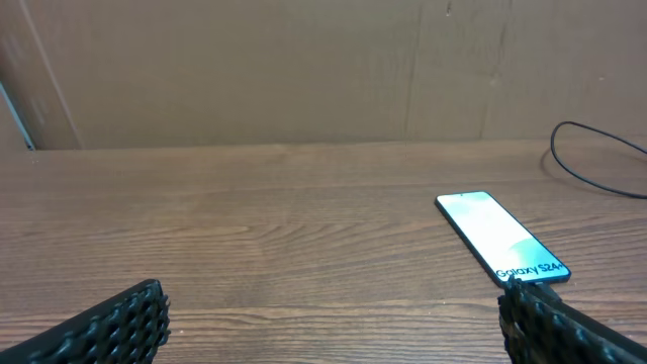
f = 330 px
Operator: I need the approach-axis distance from the fingertips to the phone. Answer in a sentence.
Robot: The axial distance from the jaws to the phone is 21.1 centimetres.
Operator: On which side, left or right, of the fingers is the phone? Answer in a sentence.
Robot: The side of the gripper that the phone is on is the right.
